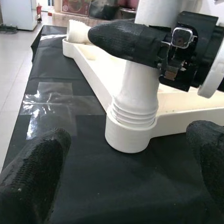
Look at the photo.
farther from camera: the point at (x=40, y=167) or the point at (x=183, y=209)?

point at (x=183, y=209)

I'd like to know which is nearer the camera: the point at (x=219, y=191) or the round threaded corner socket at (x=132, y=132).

point at (x=219, y=191)

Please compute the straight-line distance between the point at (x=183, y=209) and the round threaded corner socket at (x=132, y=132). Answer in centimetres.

9.3

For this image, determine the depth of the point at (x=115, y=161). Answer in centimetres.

21.7

